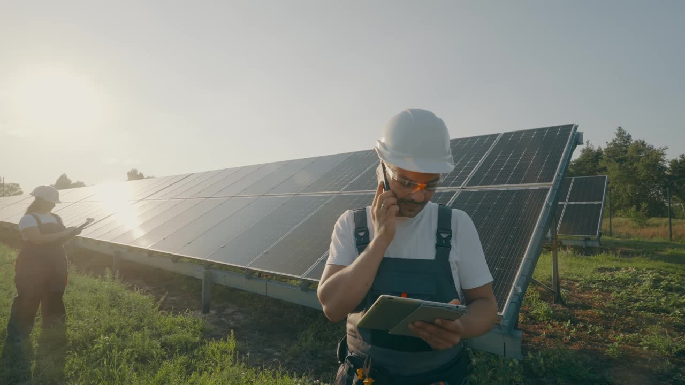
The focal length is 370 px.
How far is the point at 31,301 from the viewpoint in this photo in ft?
19.1

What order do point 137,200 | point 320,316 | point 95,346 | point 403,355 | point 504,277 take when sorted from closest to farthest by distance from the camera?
1. point 403,355
2. point 504,277
3. point 95,346
4. point 320,316
5. point 137,200

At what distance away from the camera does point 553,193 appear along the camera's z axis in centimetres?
515

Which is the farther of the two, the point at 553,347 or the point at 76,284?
the point at 76,284

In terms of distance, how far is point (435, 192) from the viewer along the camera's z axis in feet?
23.0

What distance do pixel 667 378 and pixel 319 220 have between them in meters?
5.50

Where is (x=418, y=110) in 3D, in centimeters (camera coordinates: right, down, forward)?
(43, -46, 207)

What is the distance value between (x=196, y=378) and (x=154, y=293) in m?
5.30

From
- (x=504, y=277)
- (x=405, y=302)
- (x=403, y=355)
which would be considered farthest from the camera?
(x=504, y=277)

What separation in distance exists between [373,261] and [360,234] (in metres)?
0.27

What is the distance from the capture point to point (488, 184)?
20.3 ft

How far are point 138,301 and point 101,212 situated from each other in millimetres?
9987

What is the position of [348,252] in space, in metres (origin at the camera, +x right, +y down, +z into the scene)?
(0.03, 0.32, 2.01)

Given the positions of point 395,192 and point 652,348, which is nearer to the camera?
point 395,192

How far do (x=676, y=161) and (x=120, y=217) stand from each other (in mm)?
47860

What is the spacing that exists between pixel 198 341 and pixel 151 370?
42.4 inches

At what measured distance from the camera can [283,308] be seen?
304 inches

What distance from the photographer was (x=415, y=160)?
1970 mm

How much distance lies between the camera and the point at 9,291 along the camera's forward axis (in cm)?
796

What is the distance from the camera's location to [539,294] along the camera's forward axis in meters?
8.58

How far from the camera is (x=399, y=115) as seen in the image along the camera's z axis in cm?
211

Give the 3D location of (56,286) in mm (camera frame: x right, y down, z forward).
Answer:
(-4719, 1552, 6102)

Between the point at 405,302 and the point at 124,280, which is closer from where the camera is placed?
the point at 405,302
